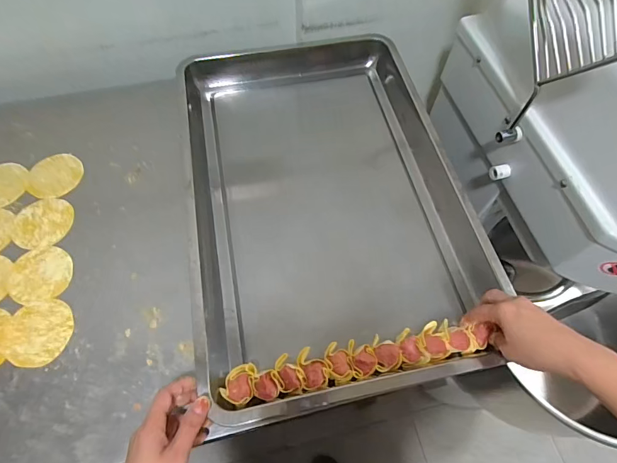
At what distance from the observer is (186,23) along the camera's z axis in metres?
0.665

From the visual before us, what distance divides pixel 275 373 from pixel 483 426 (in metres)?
1.004

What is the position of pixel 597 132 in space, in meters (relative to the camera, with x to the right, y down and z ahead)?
(0.362, -0.124, 0.464)

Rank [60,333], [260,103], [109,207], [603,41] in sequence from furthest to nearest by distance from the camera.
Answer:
[260,103] > [109,207] > [60,333] > [603,41]

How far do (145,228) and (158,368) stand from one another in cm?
20.4

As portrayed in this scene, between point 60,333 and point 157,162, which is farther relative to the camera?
point 157,162

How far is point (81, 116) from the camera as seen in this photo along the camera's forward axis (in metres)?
0.639

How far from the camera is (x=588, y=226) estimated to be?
0.488m

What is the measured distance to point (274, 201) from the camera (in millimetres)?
577

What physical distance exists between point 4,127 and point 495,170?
825 millimetres

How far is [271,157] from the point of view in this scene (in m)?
0.610

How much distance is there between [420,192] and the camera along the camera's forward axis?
1.896ft

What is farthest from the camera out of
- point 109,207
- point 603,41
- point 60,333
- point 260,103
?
point 260,103

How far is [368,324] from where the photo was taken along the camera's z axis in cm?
49.7

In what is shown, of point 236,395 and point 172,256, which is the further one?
point 172,256

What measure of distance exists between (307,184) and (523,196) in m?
0.352

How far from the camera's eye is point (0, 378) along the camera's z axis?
44.4 cm

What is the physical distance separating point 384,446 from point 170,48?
3.839 ft

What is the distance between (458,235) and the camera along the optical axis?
1.776ft

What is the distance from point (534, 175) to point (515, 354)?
1.047 ft

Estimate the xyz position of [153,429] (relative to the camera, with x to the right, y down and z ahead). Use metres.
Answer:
(-0.149, 0.190, 0.356)

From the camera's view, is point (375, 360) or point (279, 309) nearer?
point (375, 360)

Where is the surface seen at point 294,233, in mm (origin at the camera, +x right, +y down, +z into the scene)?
(-21, 2, 554)
